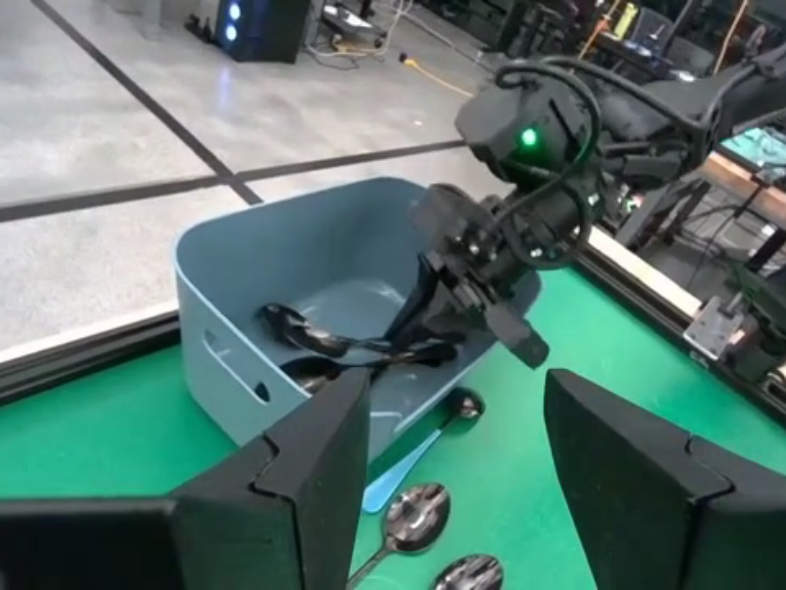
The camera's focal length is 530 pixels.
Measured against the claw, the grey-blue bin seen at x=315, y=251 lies left.
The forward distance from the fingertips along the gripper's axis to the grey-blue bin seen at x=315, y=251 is 35.8 centimeters.
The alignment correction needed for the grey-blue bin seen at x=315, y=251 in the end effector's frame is 9.5 centimeters to the left and 6.4 centimeters down.
